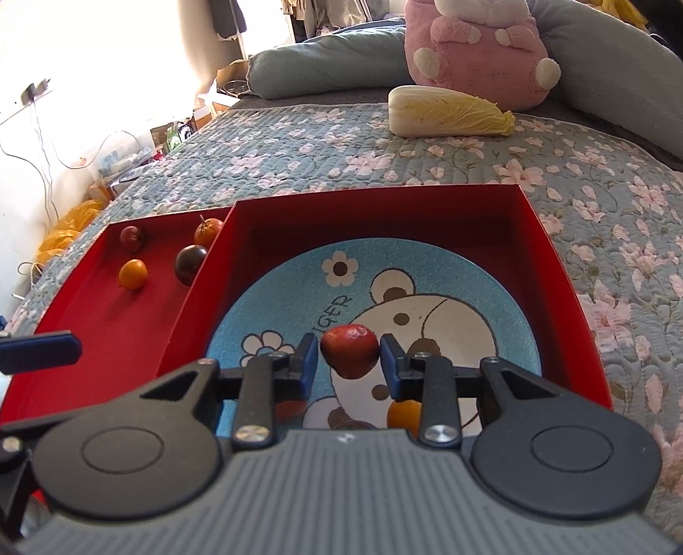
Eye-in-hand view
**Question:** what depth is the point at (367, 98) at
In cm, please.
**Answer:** 64.5

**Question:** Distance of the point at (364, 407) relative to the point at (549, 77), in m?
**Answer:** 0.606

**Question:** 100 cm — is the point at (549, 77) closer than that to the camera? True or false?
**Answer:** True

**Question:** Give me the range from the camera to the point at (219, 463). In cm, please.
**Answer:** 4.8

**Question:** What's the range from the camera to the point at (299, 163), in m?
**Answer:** 0.446

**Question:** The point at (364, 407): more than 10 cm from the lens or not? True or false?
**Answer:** True

